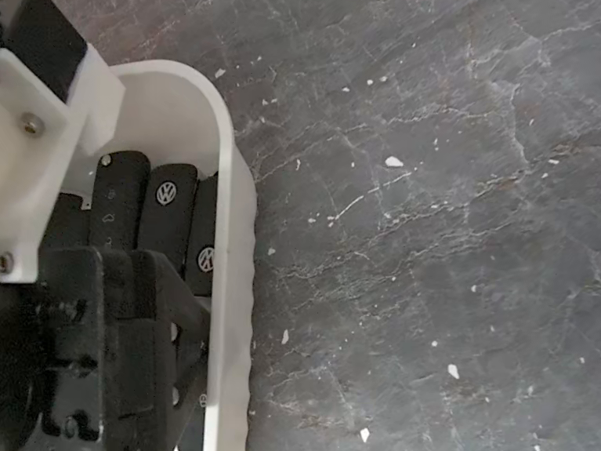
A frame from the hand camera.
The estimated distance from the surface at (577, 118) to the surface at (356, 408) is 7 inches.
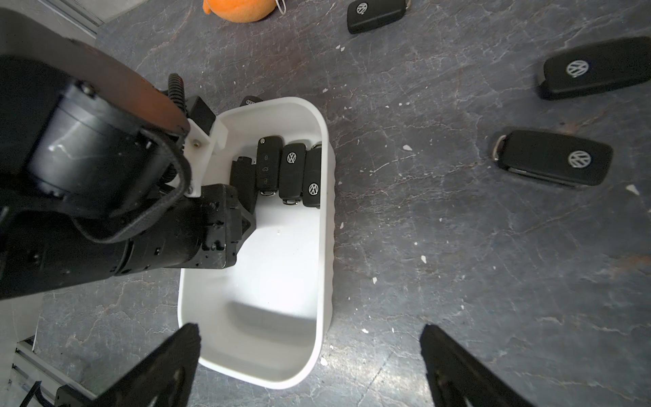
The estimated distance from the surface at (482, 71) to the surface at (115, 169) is 12 inches.
